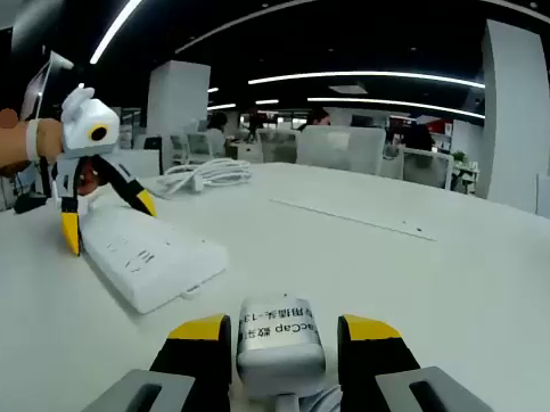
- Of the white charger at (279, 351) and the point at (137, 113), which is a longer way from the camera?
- The point at (137, 113).
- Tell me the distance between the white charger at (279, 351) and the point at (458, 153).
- 5.44 metres.
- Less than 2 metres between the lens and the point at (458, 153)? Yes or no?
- No.
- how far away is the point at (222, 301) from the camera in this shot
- 0.16 metres.
